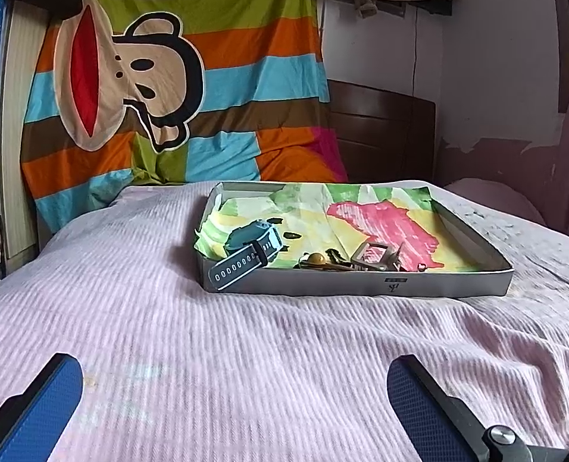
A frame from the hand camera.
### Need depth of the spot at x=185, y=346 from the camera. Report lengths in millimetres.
213 mm

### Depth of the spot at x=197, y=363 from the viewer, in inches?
8.0 in

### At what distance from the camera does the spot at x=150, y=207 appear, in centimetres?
47.1 cm

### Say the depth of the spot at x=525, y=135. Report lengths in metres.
1.208 m

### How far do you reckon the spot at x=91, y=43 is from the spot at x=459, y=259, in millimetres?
1492 mm

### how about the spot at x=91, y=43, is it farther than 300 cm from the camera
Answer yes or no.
No

